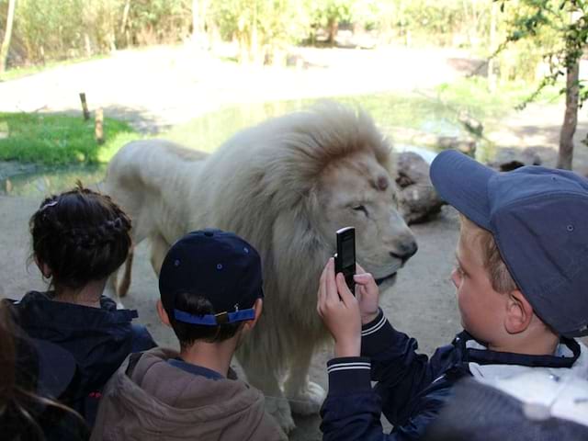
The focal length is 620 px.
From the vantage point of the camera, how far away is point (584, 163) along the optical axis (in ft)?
36.2

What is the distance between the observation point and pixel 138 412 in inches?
58.8

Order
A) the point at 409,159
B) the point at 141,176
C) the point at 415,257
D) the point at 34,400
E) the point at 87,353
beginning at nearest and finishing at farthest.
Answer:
the point at 34,400 → the point at 87,353 → the point at 141,176 → the point at 415,257 → the point at 409,159

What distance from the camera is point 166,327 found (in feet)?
15.3

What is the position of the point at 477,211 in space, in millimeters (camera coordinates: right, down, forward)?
(409, -19, 1382)

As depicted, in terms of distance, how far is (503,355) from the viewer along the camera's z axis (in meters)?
1.32

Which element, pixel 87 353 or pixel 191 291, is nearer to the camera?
pixel 191 291

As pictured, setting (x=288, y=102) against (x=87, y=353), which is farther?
(x=288, y=102)

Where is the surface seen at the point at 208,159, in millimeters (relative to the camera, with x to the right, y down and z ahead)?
(-486, -346, 3506)

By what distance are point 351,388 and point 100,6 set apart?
2801cm

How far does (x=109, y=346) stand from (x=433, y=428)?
48.7 inches

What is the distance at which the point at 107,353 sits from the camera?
1.96 m

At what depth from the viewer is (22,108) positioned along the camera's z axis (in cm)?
1542

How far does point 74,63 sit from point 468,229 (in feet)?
77.0

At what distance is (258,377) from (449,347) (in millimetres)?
1485

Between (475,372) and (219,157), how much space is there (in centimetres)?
219

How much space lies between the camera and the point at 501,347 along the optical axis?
1.41 meters

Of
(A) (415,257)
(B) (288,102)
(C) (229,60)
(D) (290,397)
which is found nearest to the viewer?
(D) (290,397)

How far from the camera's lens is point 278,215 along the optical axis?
2.85 m

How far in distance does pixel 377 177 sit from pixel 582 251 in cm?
180

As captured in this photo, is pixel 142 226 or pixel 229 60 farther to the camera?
pixel 229 60

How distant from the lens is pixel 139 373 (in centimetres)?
158

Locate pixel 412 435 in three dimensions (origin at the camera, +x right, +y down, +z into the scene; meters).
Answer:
(0.26, 0.47, 1.34)
